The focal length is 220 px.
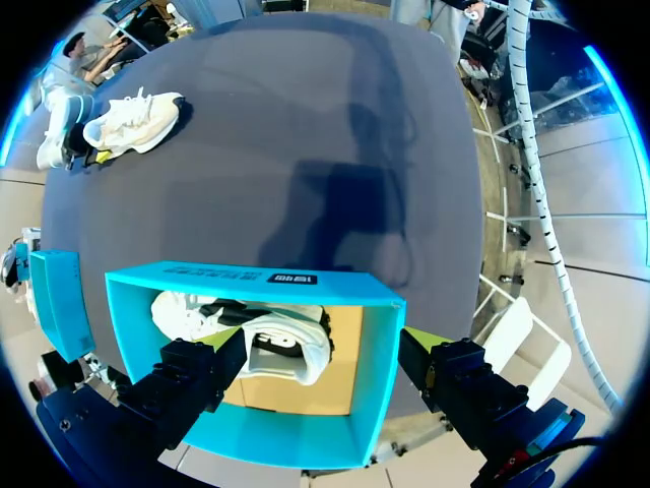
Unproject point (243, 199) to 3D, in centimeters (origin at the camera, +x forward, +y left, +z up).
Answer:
(31.4, 12.6, 7.6)

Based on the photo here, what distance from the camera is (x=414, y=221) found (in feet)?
1.069

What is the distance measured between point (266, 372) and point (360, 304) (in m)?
0.153

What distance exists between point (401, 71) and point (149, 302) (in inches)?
25.35

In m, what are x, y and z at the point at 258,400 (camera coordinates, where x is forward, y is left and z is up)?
(0.326, 0.126, -0.292)

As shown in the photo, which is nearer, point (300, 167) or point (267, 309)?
point (267, 309)

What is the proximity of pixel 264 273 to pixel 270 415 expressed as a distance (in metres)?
0.297

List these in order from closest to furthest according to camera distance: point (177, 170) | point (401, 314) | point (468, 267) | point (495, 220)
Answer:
point (401, 314) → point (177, 170) → point (468, 267) → point (495, 220)

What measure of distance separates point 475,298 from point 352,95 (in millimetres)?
450

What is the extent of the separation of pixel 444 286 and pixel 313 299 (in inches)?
10.63

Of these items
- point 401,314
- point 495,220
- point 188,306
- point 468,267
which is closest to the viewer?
point 401,314

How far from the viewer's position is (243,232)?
1.038ft

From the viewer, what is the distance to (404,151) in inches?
12.56

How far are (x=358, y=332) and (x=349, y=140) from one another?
31.1 cm

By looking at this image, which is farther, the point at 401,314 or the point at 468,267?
the point at 468,267

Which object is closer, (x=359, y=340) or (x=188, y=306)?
(x=188, y=306)

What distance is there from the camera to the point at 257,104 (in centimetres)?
30.5

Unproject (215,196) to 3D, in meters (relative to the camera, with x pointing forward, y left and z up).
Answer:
(0.312, 0.175, 0.084)

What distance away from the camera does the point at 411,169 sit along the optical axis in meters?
0.321

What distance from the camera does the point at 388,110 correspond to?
0.314 meters

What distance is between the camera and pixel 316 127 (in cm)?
31.2

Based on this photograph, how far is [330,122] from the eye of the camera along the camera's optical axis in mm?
312

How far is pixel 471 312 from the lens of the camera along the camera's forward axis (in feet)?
1.122
